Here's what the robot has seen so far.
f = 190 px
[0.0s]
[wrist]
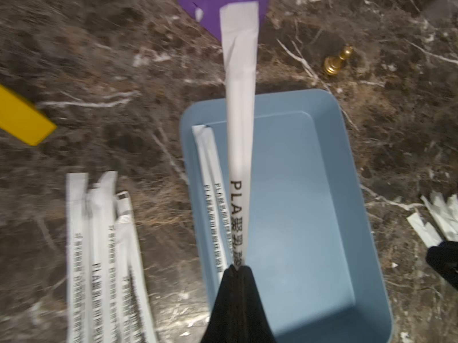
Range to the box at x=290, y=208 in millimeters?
239 millimetres
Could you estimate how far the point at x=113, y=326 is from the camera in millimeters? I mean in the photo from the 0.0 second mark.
187 millimetres
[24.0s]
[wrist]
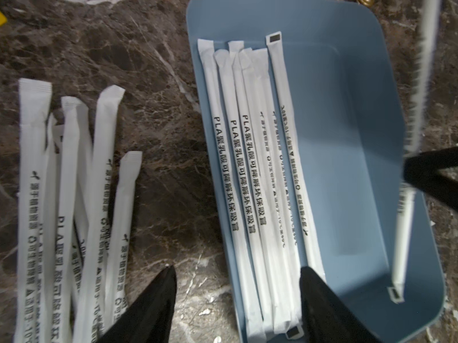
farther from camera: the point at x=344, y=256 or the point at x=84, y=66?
The point at x=344, y=256
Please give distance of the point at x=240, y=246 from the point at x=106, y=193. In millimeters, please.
104 millimetres
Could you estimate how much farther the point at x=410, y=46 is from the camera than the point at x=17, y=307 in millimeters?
126 millimetres
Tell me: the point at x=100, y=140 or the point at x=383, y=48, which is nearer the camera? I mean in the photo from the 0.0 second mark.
The point at x=100, y=140
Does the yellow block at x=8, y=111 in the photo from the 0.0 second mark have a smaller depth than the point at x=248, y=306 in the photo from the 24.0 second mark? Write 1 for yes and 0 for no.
0
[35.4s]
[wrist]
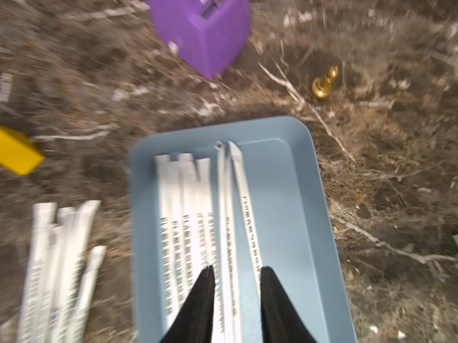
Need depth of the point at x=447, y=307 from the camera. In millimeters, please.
205 millimetres
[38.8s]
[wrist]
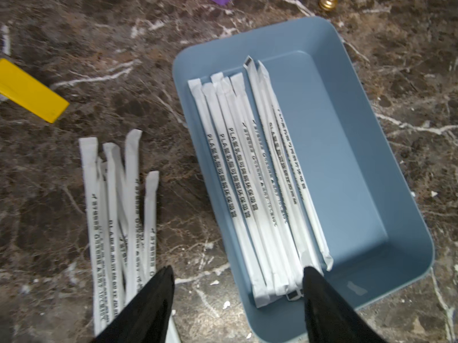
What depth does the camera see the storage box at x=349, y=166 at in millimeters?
226 millimetres
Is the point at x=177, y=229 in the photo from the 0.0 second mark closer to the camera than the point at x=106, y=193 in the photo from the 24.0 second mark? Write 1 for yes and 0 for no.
0
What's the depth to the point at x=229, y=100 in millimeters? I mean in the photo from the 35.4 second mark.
248 millimetres
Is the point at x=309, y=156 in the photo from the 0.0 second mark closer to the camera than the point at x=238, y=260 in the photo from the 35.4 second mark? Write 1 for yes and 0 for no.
0
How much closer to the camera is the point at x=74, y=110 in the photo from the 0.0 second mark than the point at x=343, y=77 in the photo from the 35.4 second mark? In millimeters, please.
36 millimetres
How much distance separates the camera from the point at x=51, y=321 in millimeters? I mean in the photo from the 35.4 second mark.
196 millimetres
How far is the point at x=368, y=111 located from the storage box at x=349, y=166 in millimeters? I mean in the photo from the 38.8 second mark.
61 millimetres
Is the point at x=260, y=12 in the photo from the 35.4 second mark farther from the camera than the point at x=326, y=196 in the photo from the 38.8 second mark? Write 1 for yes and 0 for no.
1
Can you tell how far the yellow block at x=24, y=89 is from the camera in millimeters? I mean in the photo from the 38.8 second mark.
198 millimetres
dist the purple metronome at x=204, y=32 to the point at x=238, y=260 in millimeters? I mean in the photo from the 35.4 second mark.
228 millimetres
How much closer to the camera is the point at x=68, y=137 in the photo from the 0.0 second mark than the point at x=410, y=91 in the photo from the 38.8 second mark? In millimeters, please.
36 millimetres
